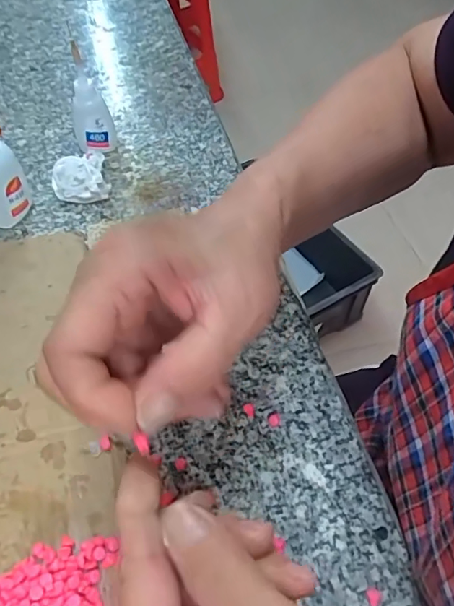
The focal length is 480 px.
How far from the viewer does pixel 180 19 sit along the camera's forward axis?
1881 millimetres

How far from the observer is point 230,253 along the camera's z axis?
0.191 meters

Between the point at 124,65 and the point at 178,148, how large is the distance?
168 mm

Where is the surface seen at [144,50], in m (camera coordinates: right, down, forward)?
(-0.096, -0.295, 0.567)

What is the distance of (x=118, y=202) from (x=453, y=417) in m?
0.298

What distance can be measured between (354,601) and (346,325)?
1.000m

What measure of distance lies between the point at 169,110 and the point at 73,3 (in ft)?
0.957

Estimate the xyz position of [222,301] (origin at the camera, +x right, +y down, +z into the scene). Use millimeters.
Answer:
(-2, 0, 180)

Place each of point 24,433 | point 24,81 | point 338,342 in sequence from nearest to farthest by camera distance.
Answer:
point 24,433 < point 24,81 < point 338,342

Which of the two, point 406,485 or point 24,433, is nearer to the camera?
point 406,485

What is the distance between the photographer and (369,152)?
0.291m

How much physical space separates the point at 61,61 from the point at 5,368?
40.5 centimetres

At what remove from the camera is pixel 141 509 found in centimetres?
17.8

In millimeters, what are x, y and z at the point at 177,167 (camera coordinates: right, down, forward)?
(-44, -119, 427)

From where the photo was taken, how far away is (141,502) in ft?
0.589

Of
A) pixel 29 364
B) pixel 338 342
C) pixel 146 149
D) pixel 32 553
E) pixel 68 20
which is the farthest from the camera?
pixel 338 342

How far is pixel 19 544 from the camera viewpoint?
23.4 cm

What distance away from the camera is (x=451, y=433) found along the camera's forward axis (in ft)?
0.677

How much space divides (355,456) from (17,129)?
1.381 ft

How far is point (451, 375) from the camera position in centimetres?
21.2

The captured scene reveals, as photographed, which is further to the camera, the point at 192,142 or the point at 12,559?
the point at 192,142

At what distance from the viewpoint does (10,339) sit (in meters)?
0.309

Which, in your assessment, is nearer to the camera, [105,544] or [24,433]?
[105,544]
